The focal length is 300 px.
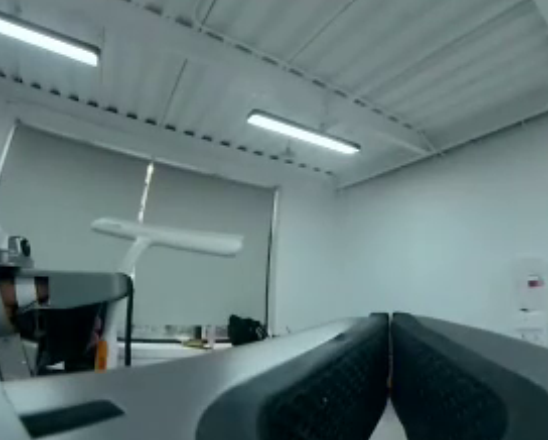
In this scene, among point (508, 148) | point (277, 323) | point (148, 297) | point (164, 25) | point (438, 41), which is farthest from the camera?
point (277, 323)

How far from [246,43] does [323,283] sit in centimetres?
341.6

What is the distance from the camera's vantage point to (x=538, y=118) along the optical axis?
2016mm

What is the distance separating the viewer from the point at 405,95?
243.8 centimetres

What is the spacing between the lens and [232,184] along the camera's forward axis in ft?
14.284

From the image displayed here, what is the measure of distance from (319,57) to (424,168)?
1.990 meters

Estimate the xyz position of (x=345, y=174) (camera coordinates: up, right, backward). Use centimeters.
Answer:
(68.4, 106.9, -456.2)

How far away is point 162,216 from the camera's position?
3.968 m

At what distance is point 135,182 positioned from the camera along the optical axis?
3.878 m

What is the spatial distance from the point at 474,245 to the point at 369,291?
1.643 m

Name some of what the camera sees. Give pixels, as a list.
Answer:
- squeegee (168,239)

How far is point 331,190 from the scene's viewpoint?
4.795m

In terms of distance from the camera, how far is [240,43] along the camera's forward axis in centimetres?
216.8

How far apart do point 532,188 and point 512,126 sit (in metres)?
0.717

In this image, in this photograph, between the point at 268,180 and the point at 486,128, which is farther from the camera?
the point at 268,180

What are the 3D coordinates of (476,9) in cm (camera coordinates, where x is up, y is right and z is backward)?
(134.6, 119.7, -133.0)

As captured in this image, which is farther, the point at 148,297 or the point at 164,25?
the point at 148,297

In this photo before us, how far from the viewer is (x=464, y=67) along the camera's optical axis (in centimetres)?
188.7
